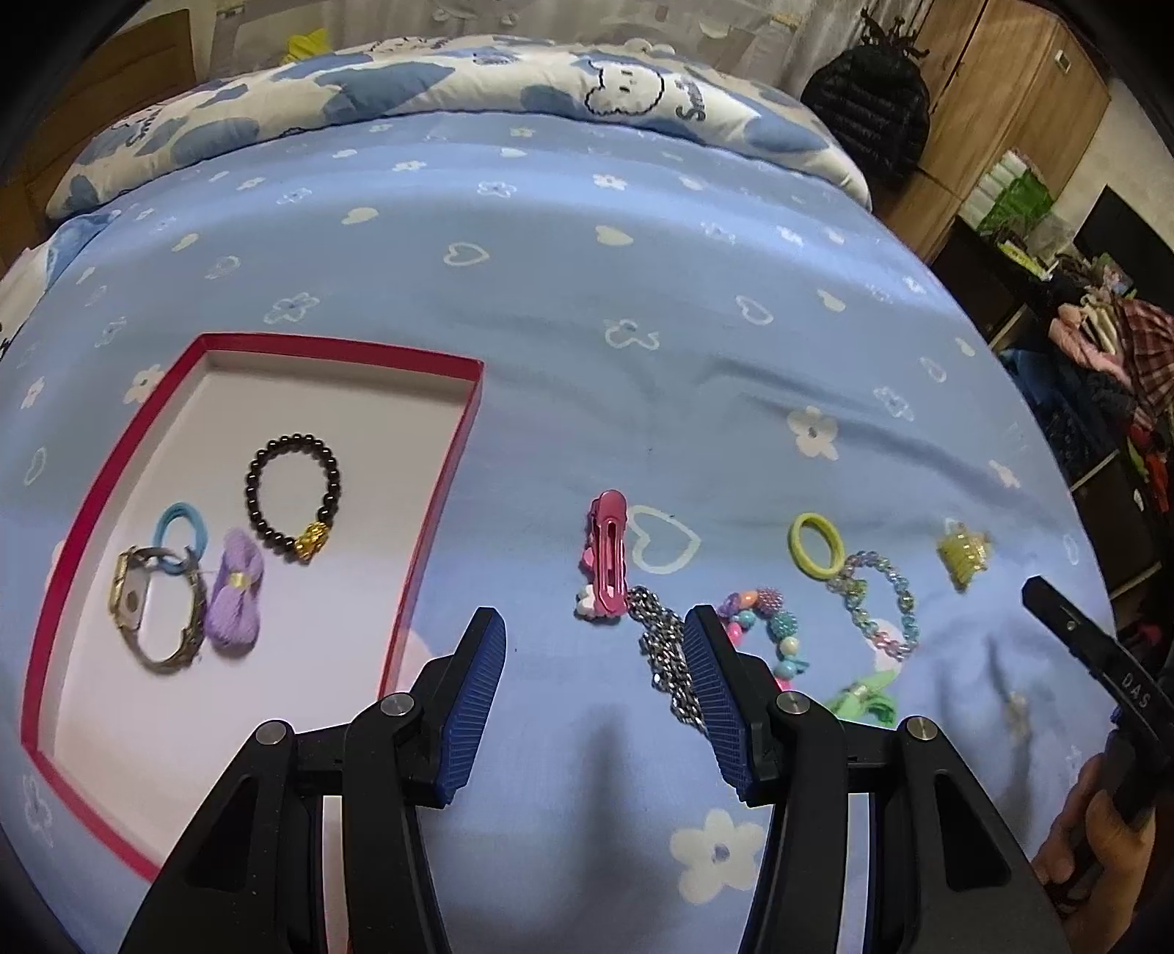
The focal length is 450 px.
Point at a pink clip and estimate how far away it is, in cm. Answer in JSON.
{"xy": [609, 508], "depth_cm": 20.8}
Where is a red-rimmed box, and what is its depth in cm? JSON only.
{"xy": [226, 392], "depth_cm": 20.9}
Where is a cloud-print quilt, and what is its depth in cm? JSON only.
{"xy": [748, 127], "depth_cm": 66.2}
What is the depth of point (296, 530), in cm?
18.0
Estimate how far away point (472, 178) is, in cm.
39.8
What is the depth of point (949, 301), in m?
0.530
